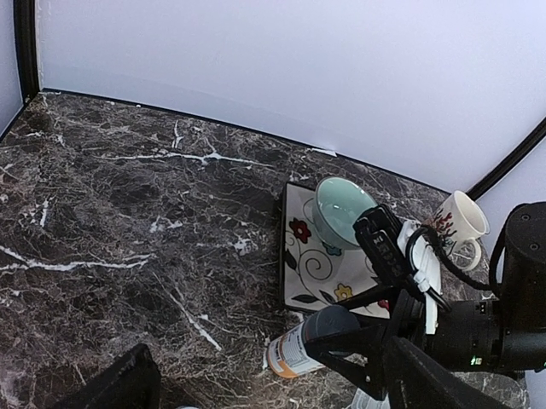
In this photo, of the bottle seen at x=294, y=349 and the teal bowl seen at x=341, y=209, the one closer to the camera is the bottle.
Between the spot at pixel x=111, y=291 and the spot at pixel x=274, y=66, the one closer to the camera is the spot at pixel x=111, y=291.
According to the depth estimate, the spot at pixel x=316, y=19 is 40.2 centimeters from the camera.
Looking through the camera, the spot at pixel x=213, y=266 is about 35.2 centimeters away.
